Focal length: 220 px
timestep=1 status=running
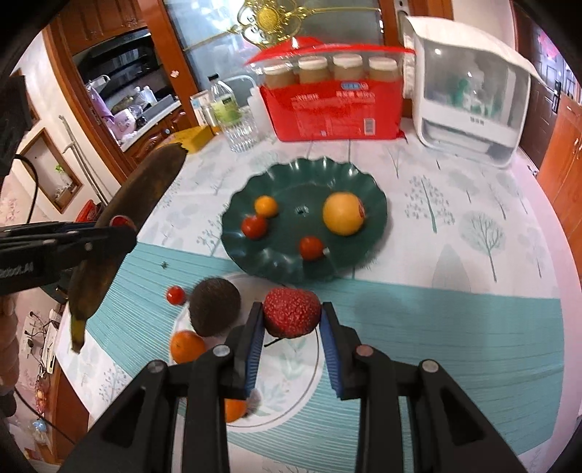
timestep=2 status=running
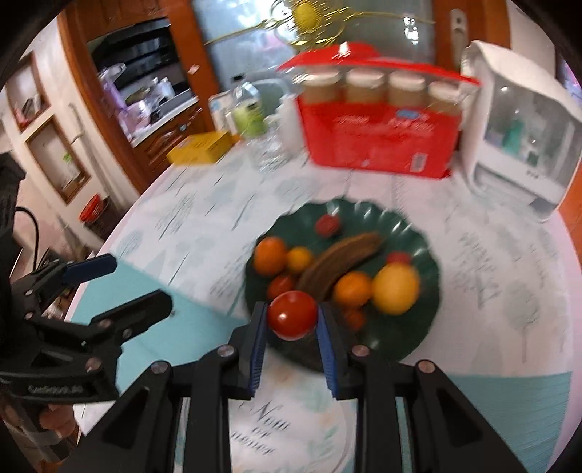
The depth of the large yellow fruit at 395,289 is 20.2 cm.
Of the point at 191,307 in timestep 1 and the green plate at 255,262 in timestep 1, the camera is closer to the point at 191,307 in timestep 1.
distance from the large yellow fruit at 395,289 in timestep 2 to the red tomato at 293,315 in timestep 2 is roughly 14.2 cm
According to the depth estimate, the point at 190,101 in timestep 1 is 59.0 cm from the camera.
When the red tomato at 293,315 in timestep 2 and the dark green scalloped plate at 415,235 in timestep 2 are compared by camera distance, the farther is the dark green scalloped plate.
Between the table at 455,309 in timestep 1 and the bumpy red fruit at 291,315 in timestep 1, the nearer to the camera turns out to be the bumpy red fruit.
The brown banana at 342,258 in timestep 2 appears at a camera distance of 24.6 cm.
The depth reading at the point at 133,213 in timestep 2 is 47.3 cm.
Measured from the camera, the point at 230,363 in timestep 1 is 7.4 cm away.
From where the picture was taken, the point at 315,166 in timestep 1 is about 36.6 cm away.
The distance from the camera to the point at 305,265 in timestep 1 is 27.2 cm.
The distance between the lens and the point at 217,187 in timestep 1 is 42.7 cm.
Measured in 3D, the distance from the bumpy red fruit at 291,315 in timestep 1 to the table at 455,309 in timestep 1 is 22.1 cm.
